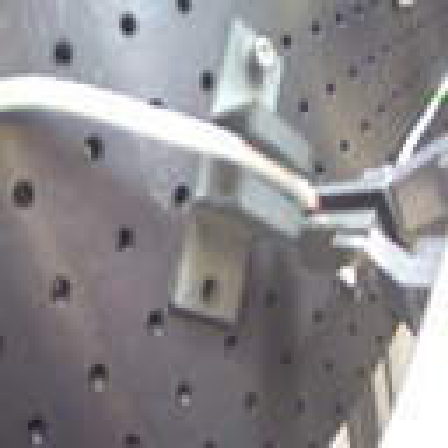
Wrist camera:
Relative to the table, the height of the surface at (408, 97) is 0 cm.
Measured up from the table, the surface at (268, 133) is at 3 cm.
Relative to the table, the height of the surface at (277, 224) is 3 cm.
